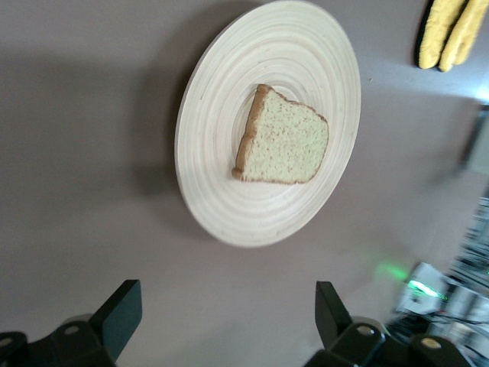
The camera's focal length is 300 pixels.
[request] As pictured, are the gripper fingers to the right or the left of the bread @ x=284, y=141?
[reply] Left
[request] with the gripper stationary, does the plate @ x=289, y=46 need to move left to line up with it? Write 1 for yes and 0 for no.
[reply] 1
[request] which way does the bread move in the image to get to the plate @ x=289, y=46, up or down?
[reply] Up
